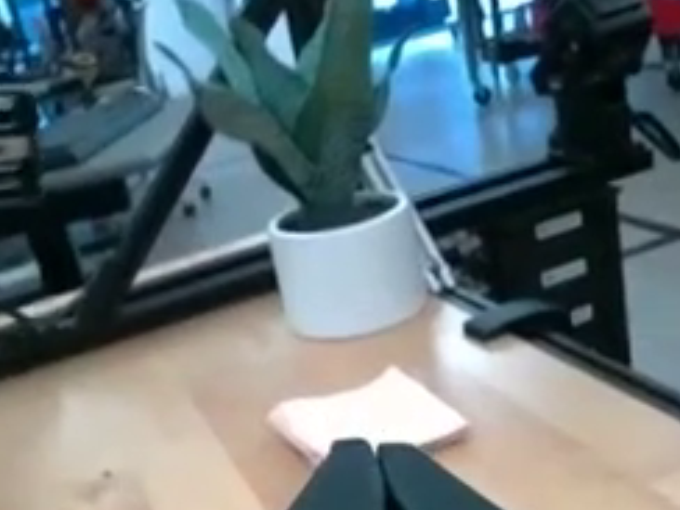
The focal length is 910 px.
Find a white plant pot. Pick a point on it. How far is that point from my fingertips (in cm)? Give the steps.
Where the fingertips would meet: at (369, 474), depth ≈ 11.0 cm
White plant pot: at (346, 263), depth ≈ 58.2 cm
Ahead = object depth - fingertip depth = 58.2 - 11.0 = 47.2 cm
Right of the fingertips ≈ 2.9 cm
Down from the fingertips ≈ -5.3 cm
Total distance = √(ahead² + right² + down²) = √(47.2² + 2.9² + (-5.3)²) = 47.6 cm
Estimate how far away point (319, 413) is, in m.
0.485
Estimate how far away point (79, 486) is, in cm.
48.8
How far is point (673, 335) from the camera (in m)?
2.090
